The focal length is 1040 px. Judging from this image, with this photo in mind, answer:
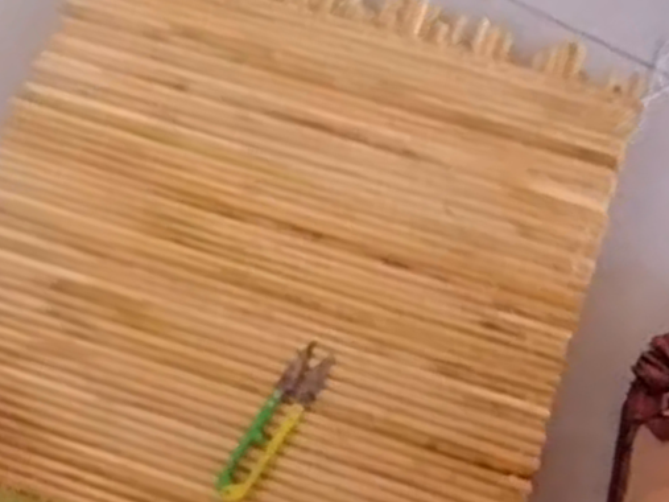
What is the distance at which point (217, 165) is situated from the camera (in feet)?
2.521

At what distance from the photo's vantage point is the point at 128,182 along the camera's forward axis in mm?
760

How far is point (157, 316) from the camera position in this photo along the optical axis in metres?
0.736

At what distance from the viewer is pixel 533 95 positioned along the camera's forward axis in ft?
2.557

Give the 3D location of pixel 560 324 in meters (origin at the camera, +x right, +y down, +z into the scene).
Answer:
(0.157, 0.051, 0.726)

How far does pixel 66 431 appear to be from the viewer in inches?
27.89

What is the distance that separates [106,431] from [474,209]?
30.4cm

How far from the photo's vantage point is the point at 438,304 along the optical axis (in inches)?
29.05

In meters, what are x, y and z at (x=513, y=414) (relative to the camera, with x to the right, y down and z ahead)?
(0.122, 0.111, 0.712)

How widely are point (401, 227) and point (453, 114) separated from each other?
0.313ft

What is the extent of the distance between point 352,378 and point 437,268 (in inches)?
3.97

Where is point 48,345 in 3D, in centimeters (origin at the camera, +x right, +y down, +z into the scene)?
(-20.2, 6.7, 72.7)

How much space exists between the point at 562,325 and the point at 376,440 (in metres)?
0.152

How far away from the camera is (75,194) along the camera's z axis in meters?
0.754

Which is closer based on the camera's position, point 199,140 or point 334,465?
point 334,465

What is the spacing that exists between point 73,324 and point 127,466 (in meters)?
0.109

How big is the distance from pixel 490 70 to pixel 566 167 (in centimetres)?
9.5

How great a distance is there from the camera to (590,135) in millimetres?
770

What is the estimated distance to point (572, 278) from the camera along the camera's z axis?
2.416 ft
